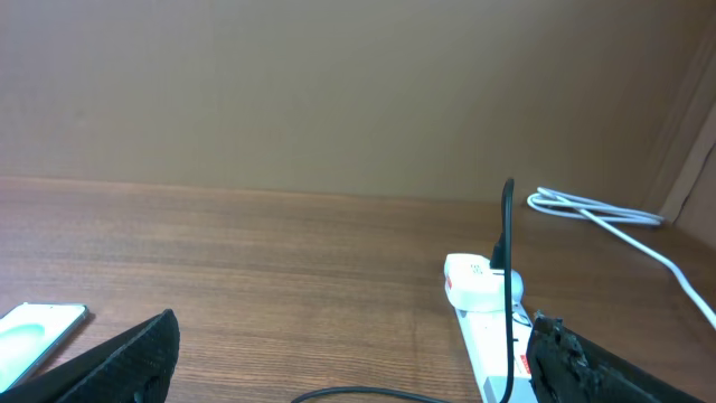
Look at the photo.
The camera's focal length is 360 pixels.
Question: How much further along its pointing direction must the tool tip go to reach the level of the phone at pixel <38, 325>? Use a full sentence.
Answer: Only counting the approach direction, the phone at pixel <38, 325> is forward of the fingertip plane by 6.9 in.

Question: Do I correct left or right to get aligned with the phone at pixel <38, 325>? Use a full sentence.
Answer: The phone at pixel <38, 325> is positioned to the gripper's left.

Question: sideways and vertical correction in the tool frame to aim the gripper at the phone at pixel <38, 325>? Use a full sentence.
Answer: Aligning the claw with the phone at pixel <38, 325> in gripper coordinates takes 11.3 in left and 6.5 in down.

